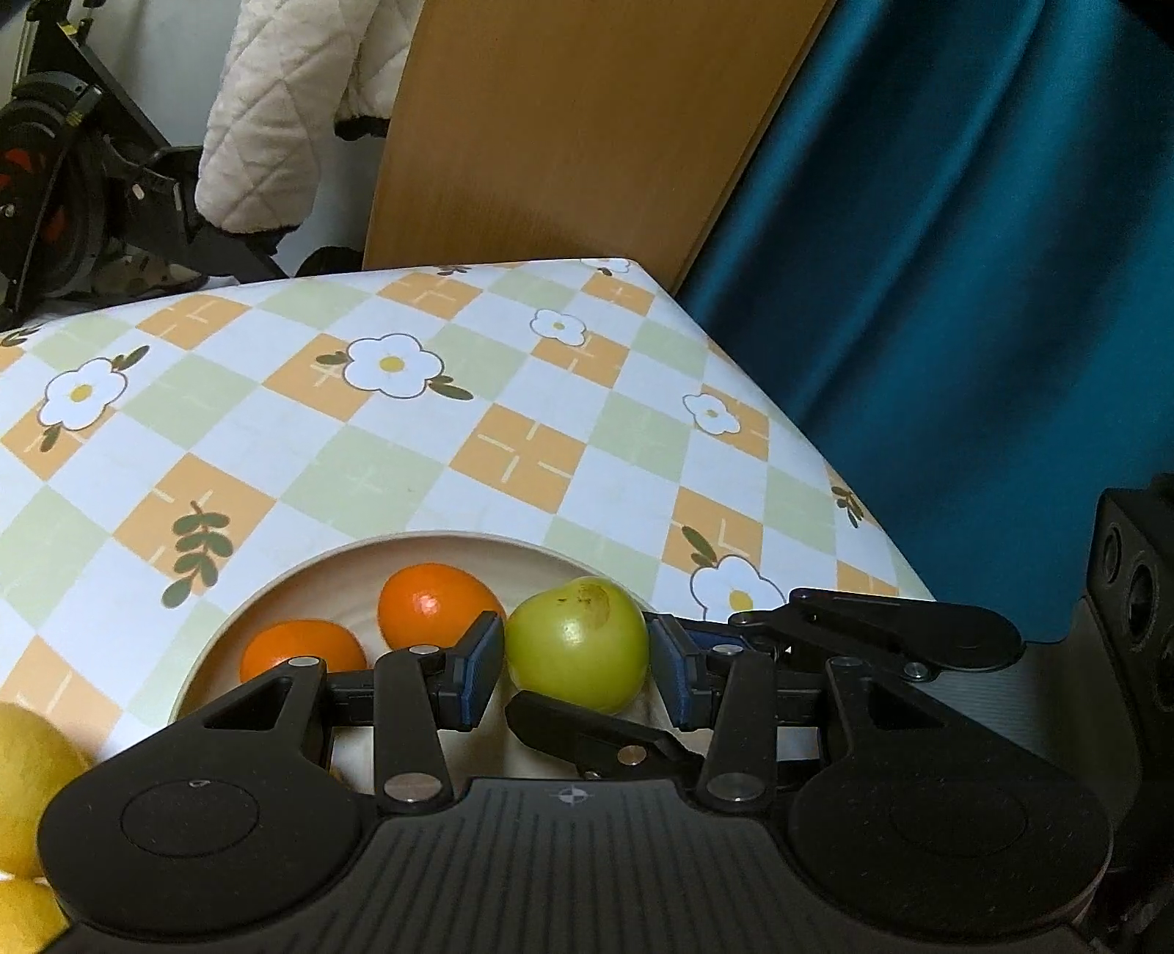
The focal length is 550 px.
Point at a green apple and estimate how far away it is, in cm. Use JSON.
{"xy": [577, 641], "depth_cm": 14.6}
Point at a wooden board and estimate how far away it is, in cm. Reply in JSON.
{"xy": [572, 127], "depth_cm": 38.9}
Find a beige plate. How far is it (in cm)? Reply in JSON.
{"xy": [340, 584], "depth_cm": 17.6}
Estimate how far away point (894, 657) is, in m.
0.14
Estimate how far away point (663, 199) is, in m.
0.45
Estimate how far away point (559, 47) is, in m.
0.33
